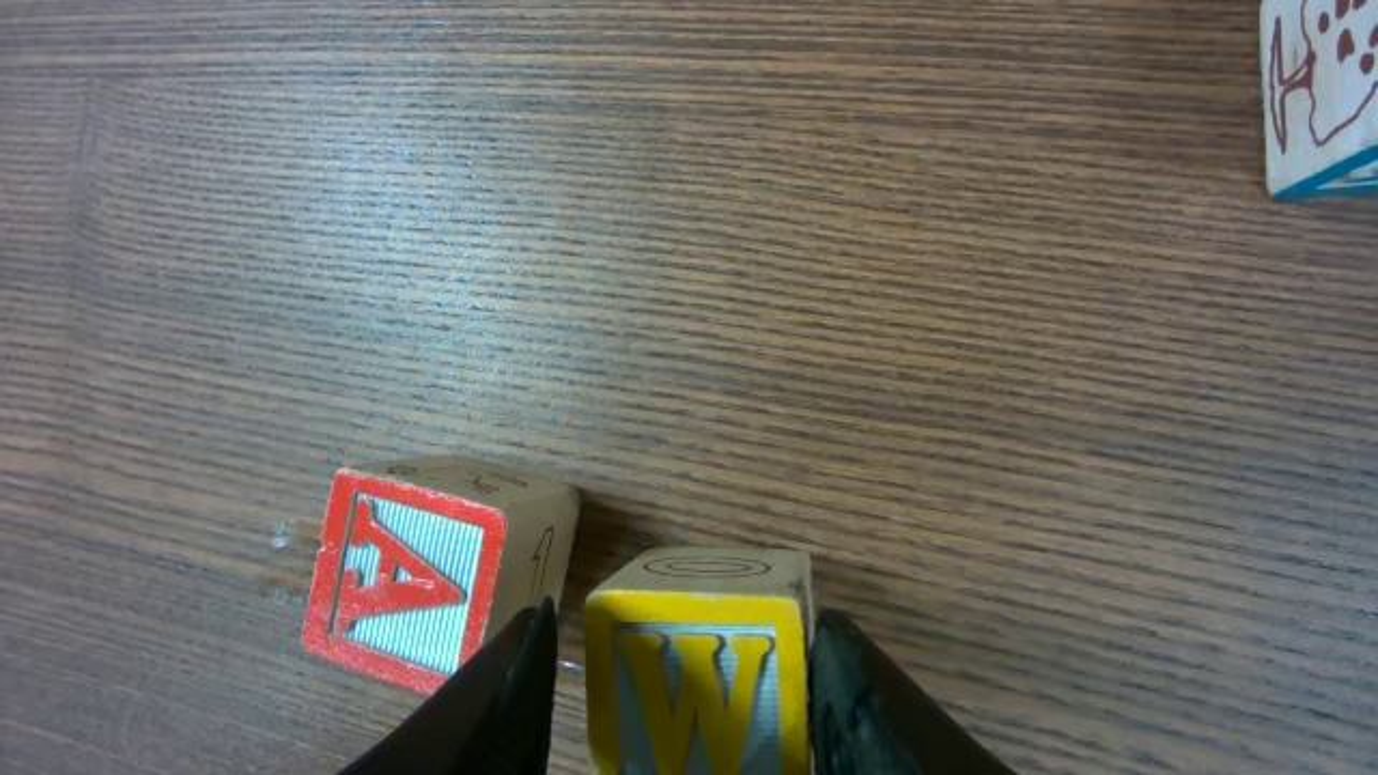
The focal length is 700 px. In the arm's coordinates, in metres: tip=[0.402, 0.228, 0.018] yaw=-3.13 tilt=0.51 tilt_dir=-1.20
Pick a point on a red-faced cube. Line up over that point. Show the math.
Red-faced cube: at (446, 534)
Going straight down, the gripper lands at: (681, 641)
Offset right in the image ~ -0.035 m
Offset up in the image ~ 0.012 m
Image right, in the arm's axes = (cos(yaw), sin(yaw)) = (cos(-3.13), sin(-3.13)) = (-1.000, -0.012)
Image up, in the arm's axes = (-sin(yaw), cos(yaw)) = (0.012, -1.000)
Move = offset right * image right + offset up * image up = -0.035 * (-1.000, -0.012) + 0.012 * (0.012, -1.000) = (0.035, -0.012) m
New position = tip + move = (0.402, 0.228) + (0.035, -0.012) = (0.437, 0.216) m
Length of the move = sqrt(0.035**2 + (-0.012)**2) = 0.037 m
Lined up to begin with (within 0.02 m)? 0.037 >= 0.02, so no
